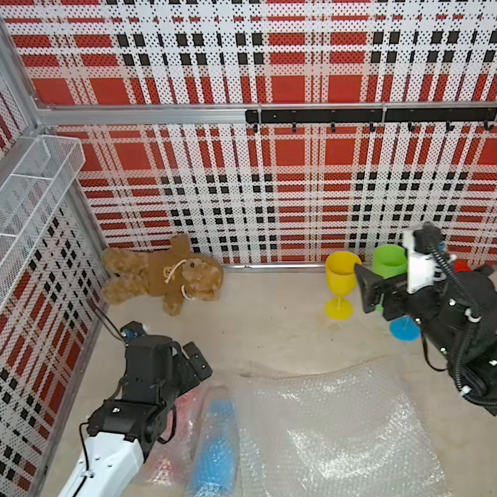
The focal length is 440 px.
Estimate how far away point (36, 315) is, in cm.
94.4
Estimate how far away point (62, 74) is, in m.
0.866
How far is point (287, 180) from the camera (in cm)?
107.8
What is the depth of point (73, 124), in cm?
93.8
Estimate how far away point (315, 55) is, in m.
0.842
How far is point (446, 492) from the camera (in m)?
0.809
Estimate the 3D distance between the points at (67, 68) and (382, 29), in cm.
61.0
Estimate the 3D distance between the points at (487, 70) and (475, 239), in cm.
46.6
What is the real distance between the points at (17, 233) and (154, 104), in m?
0.396
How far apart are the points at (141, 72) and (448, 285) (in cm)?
73.5
